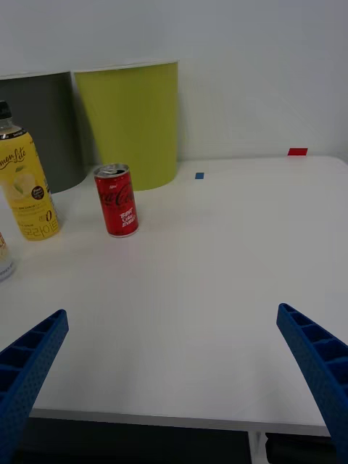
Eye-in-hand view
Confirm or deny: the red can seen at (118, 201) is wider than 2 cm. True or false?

true

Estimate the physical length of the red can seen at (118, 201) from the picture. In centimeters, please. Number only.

11.3

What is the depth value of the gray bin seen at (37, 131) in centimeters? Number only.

53.3

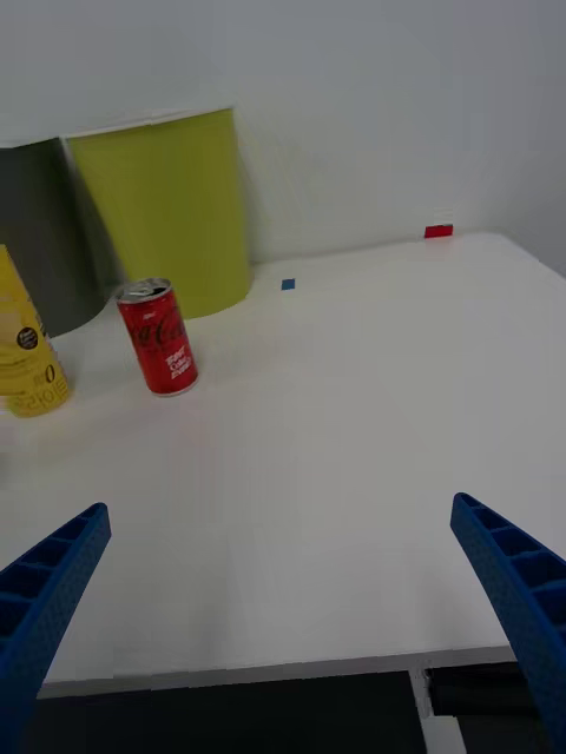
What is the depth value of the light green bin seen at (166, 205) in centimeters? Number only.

51.4

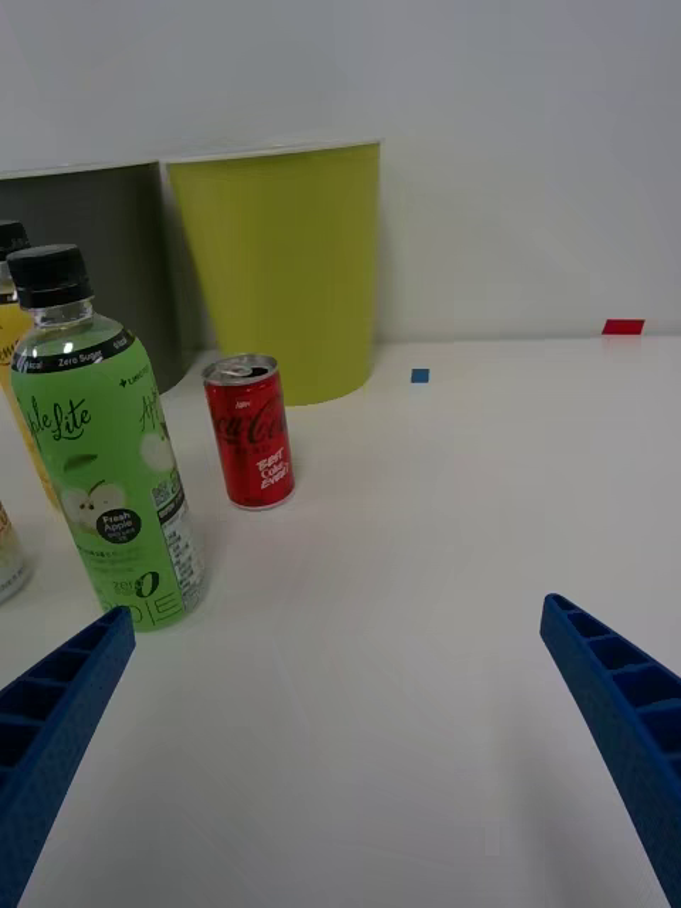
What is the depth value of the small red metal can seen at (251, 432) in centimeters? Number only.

37.7

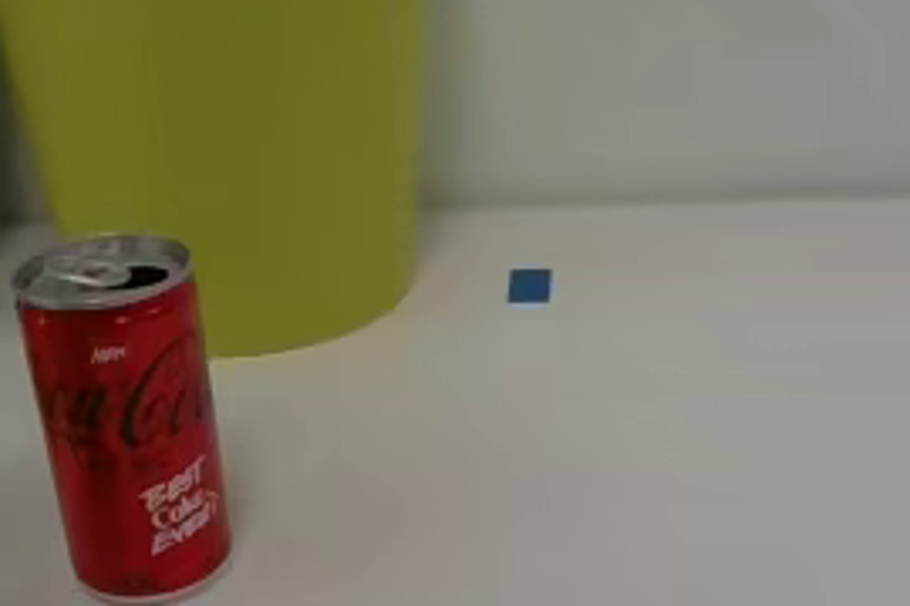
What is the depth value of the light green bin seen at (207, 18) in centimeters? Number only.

48.0

